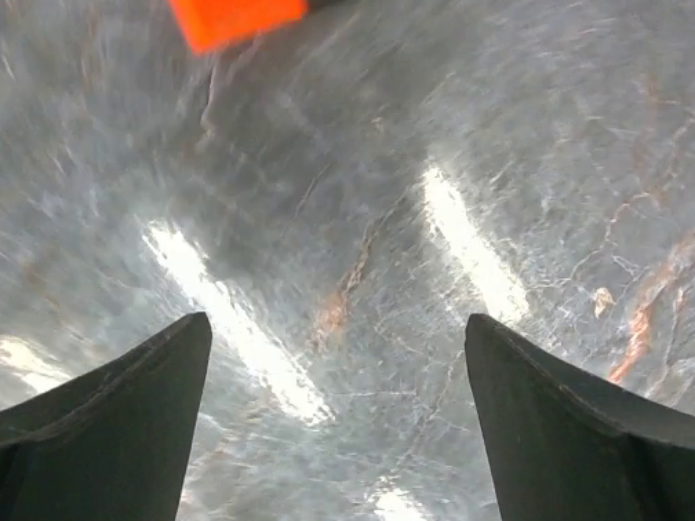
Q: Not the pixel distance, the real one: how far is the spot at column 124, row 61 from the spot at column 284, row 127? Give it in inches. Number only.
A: 1.9
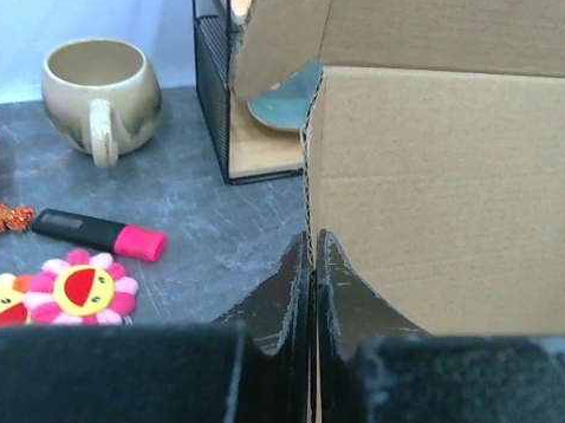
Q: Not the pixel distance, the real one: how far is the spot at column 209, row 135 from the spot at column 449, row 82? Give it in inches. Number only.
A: 14.0
